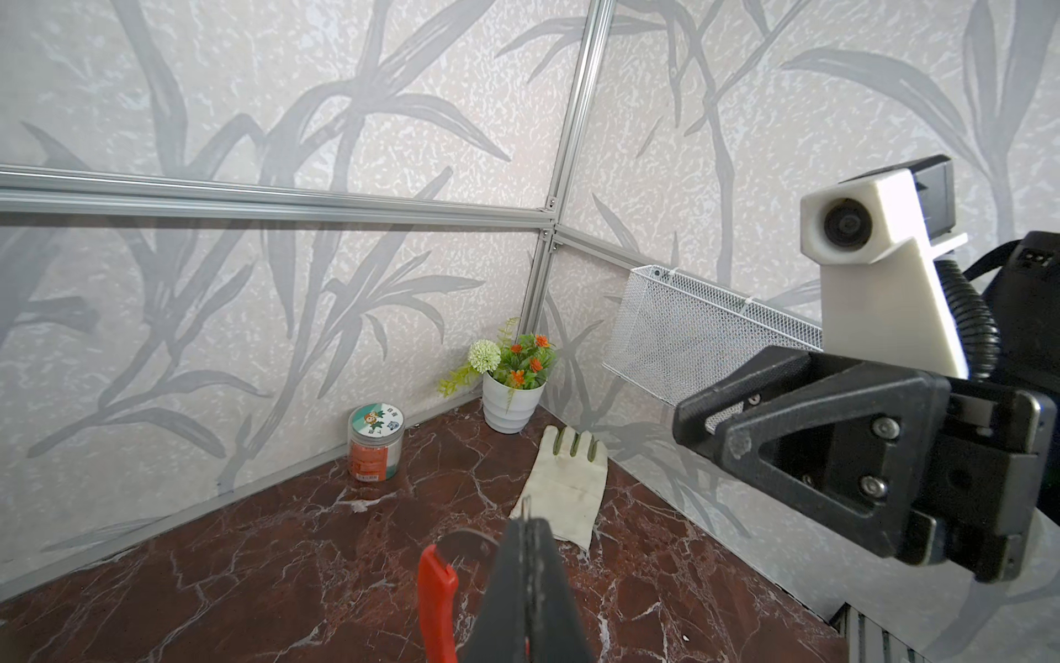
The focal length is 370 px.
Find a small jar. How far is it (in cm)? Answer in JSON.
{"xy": [377, 422], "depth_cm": 58.0}
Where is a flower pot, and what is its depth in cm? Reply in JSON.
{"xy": [509, 415], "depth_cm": 72.5}
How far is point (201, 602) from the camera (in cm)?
40.9
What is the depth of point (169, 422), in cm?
46.0
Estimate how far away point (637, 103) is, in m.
0.681
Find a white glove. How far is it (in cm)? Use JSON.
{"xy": [565, 484], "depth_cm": 66.3}
